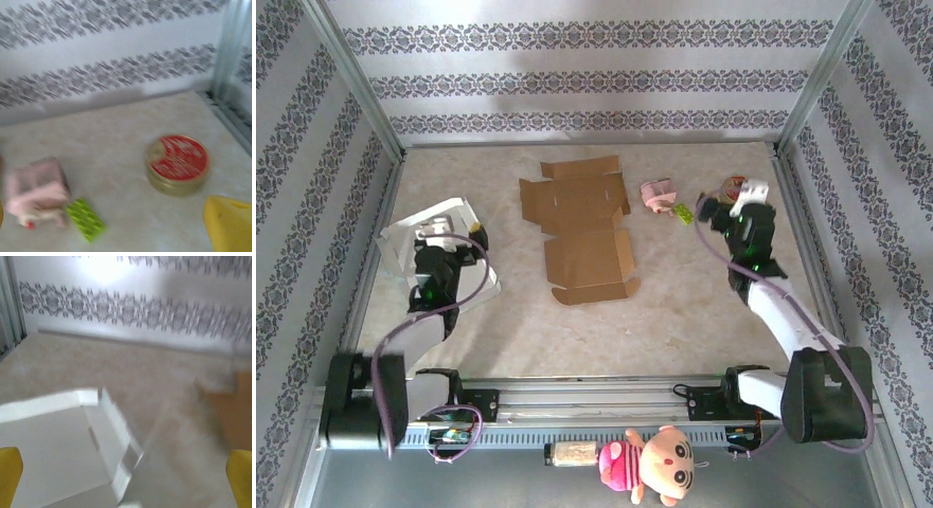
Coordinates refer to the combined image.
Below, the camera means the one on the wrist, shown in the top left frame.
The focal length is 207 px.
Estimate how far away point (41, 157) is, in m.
0.41
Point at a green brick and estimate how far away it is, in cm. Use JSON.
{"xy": [85, 219], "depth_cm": 29.6}
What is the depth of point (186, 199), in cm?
30.7
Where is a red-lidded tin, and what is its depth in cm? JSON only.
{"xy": [178, 164], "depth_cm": 30.8}
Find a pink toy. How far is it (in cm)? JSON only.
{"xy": [36, 191], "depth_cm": 29.0}
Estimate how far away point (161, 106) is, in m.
0.48
